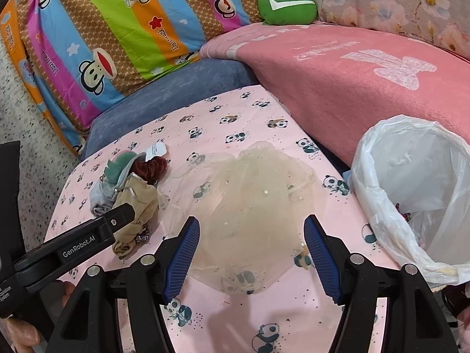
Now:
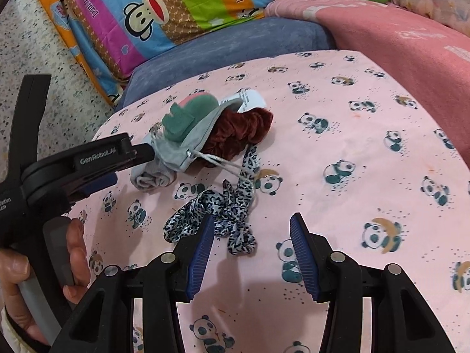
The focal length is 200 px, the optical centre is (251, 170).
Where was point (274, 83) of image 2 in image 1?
[180, 131]
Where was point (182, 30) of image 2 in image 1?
[129, 82]
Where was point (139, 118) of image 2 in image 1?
[96, 168]
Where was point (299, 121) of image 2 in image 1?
[187, 159]
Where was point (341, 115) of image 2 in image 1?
[216, 149]
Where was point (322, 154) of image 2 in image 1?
[195, 180]
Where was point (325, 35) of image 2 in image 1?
[245, 71]
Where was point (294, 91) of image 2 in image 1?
[191, 136]
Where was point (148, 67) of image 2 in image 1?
[103, 120]
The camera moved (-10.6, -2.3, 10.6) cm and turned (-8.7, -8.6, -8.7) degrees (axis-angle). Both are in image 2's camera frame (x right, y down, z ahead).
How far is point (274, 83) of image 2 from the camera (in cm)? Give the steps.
Same point in image 1: (180, 131)
Lens distortion: too large to triangulate
Estimated depth ~ 28.8 cm
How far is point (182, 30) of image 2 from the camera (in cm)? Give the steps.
Same point in image 1: (129, 82)
Lens distortion: too large to triangulate
Estimated depth ~ 66.6 cm
